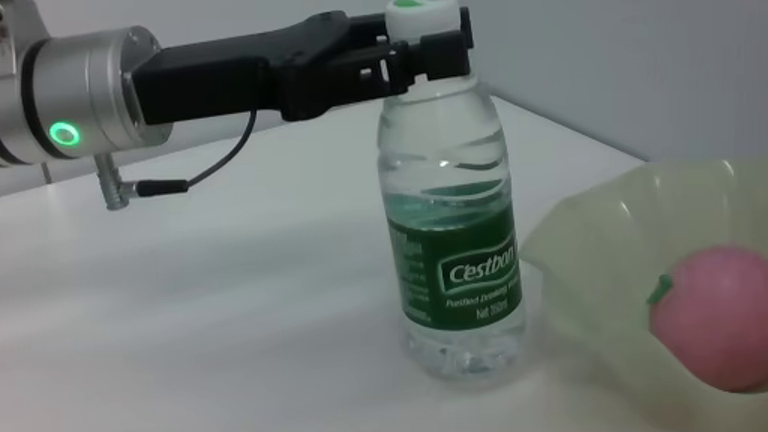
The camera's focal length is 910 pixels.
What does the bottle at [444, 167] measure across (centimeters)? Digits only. 6
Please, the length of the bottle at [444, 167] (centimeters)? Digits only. 15
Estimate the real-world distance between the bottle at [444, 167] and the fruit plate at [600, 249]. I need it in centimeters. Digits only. 12
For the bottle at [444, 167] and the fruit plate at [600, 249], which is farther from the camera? fruit plate
